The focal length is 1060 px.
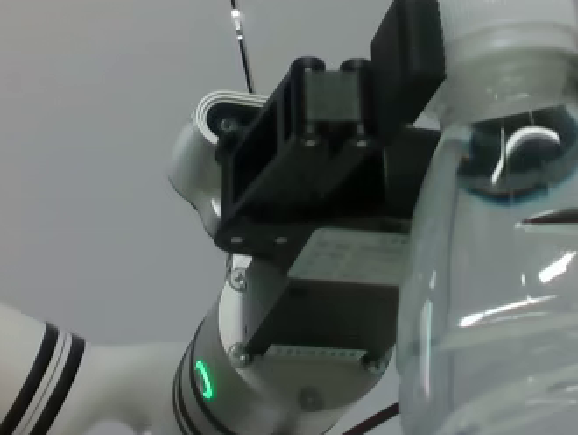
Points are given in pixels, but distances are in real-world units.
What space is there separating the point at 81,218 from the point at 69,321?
73 mm

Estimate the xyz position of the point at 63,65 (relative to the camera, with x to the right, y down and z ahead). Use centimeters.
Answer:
(-15.6, -10.5, 75.5)

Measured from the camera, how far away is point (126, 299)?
0.761 m

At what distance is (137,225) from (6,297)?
101 millimetres

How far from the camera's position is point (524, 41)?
12.4 centimetres

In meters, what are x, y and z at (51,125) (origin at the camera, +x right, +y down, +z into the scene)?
(-0.164, -0.064, 0.755)

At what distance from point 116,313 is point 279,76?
8.04 inches

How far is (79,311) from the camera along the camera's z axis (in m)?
0.758

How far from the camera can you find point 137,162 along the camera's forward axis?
760mm

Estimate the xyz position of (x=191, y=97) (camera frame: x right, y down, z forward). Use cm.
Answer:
(-6.9, -8.5, 76.3)

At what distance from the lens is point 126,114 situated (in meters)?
0.759

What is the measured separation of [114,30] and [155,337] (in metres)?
0.218

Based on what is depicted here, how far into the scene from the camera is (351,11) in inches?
30.35

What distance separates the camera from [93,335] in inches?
29.90

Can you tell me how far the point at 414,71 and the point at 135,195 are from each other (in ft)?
2.171

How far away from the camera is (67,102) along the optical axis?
75.6 centimetres

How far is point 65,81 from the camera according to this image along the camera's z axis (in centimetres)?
75.5
